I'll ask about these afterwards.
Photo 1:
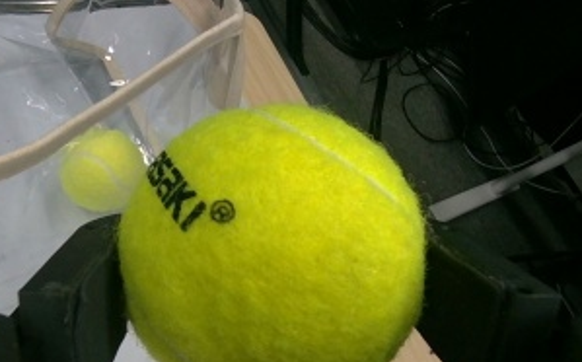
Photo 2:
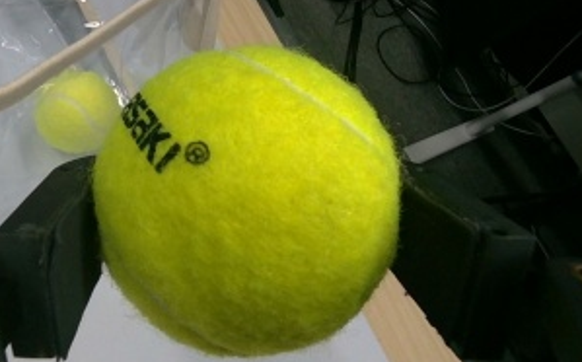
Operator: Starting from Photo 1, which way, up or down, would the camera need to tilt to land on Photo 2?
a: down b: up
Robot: a
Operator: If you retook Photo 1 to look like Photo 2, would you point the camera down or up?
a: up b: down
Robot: b
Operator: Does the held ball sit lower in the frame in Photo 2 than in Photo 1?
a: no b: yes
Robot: a
